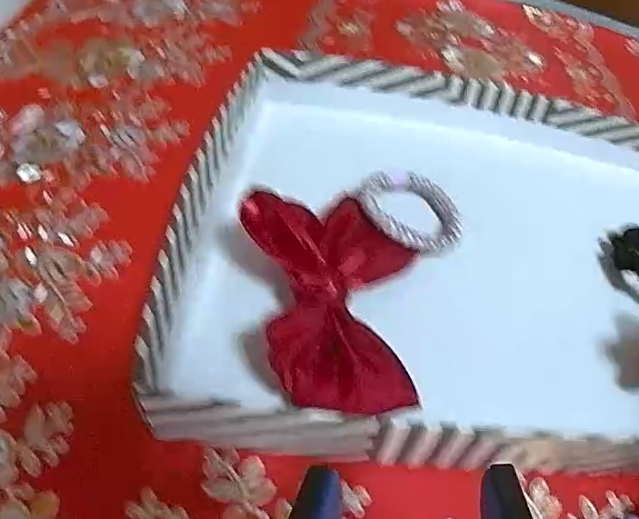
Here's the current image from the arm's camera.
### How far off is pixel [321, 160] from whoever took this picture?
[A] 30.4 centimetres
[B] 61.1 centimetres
[A]

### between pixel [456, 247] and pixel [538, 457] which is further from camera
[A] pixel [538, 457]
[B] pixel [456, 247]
[B]

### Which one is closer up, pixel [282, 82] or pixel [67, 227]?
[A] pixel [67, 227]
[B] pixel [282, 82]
[A]

